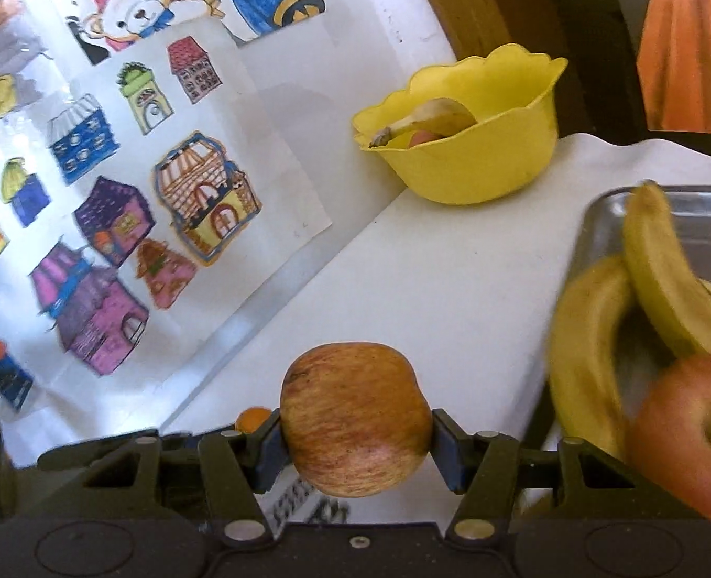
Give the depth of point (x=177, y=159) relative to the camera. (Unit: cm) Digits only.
29.6

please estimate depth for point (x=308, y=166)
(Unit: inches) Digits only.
14.9

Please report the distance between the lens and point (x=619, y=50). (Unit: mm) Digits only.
408

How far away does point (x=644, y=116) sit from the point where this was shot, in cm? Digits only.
45.7

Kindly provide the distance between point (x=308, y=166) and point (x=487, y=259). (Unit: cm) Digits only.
19.9

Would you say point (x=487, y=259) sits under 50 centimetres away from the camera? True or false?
true

